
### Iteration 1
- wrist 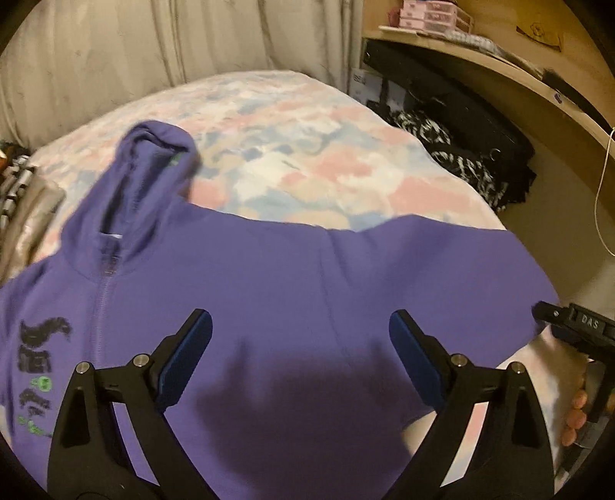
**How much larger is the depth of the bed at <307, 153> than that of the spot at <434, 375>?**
30.0 centimeters.

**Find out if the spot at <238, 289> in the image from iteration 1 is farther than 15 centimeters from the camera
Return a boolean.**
True


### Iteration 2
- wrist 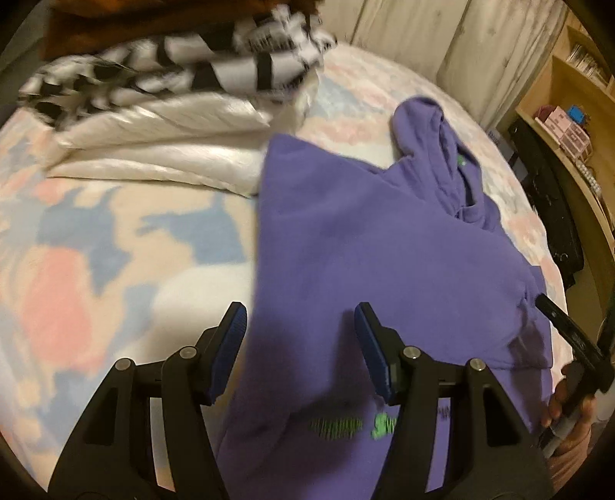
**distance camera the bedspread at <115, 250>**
14.3 centimeters.


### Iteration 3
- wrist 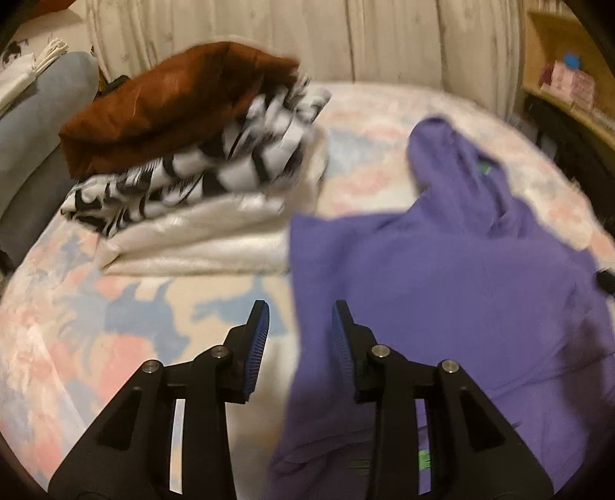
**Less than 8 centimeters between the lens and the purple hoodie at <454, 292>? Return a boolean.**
False

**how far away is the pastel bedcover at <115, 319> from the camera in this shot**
19.5 centimeters.

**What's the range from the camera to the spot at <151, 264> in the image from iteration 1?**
20.9 centimeters.

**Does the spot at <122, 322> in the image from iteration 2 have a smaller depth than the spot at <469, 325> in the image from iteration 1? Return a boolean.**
True

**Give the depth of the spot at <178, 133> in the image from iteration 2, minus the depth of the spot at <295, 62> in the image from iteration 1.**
-78.7 centimeters.

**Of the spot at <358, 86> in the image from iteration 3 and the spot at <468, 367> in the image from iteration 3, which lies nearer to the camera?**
The spot at <468, 367> in the image from iteration 3.

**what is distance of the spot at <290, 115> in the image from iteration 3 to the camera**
18.4 centimeters.

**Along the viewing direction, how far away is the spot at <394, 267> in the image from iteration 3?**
20.6 centimeters.

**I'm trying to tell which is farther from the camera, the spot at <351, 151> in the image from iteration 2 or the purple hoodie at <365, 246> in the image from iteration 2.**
The spot at <351, 151> in the image from iteration 2.

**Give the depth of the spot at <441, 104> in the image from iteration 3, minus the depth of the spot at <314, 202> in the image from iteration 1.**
41.4 centimeters.

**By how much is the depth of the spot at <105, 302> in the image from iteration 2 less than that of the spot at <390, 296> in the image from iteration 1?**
7.4 centimeters.

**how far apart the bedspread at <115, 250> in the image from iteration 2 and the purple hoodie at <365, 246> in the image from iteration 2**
20.0 centimeters.

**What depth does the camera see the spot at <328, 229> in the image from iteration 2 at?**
18.3 centimeters.

